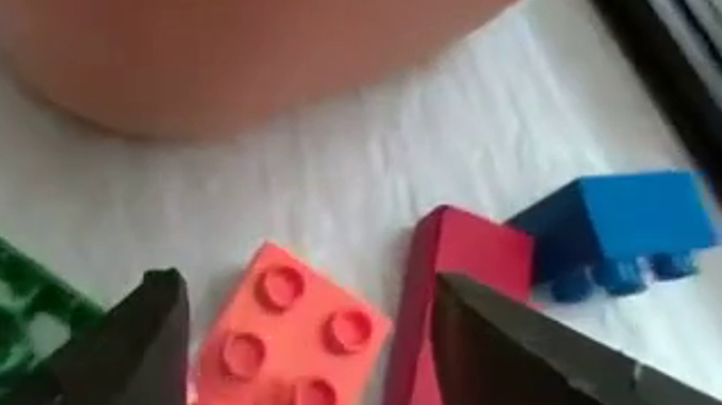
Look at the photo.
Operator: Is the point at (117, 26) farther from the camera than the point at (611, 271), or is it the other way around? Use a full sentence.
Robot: Between the point at (117, 26) and the point at (611, 271), the more distant from the lens is the point at (611, 271).
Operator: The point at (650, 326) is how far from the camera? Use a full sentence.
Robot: The estimated depth of the point at (650, 326) from the camera is 20.8 cm.
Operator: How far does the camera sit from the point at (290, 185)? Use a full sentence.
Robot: The range from the camera to the point at (290, 185) is 18.5 cm.
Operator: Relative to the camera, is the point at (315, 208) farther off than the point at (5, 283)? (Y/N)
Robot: Y
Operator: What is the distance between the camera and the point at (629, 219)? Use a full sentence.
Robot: The z-distance from the camera to the point at (629, 219) is 17.6 cm.
